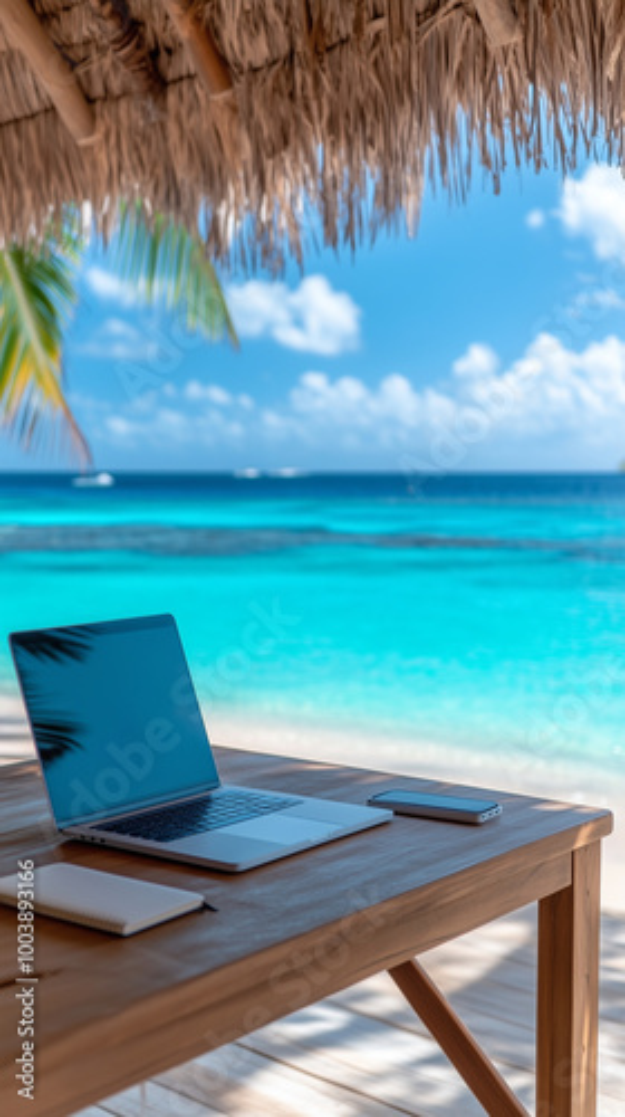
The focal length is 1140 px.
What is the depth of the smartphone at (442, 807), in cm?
118.9
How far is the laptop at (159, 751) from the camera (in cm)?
116.7
